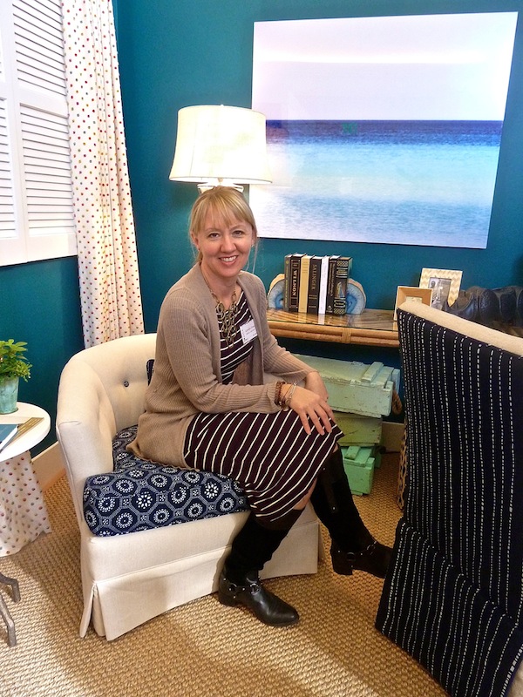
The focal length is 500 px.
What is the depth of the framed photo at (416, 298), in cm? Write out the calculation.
Edges: (395, 303), (431, 303)
Physical span ~ 15.3 cm
Apparent span = 431 - 395 = 36 px
Distance from the camera = focal length * physical span / apparent span = 500 * 15.3 / 36 = 212.5 cm
